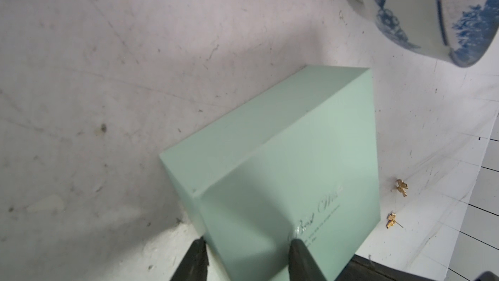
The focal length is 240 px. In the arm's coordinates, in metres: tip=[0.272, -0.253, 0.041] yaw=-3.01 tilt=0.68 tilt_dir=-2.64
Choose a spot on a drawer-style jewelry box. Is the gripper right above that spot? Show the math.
Drawer-style jewelry box: at (295, 158)
Spot straight below the gripper: (237, 247)
Error right in the image ~ 0.017 m
Error up in the image ~ 0.035 m
Image right, in the arm's axes = (cos(yaw), sin(yaw)) = (cos(-3.01), sin(-3.01)) = (-0.991, -0.131)
Image up, in the arm's axes = (-sin(yaw), cos(yaw)) = (0.131, -0.991)
Move = error right * image right + error up * image up = 0.017 * (-0.991, -0.131) + 0.035 * (0.131, -0.991) = (-0.012, -0.037) m
New position = tip + move = (0.272, -0.253) + (-0.012, -0.037) = (0.260, -0.290) m
Length of the move = sqrt((-0.012)**2 + (-0.037)**2) = 0.039 m
Lined up (within 0.02 m)? 0.039 >= 0.02, so no
